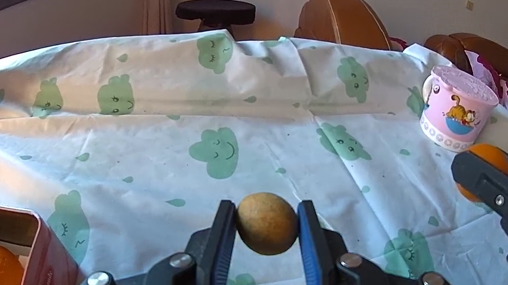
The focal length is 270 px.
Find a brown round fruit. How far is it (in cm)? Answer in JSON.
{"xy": [267, 224], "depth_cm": 10.4}
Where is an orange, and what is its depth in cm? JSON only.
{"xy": [489, 153], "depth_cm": 11.5}
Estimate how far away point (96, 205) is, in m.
0.165
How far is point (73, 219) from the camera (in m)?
0.153
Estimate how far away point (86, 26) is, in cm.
127.9
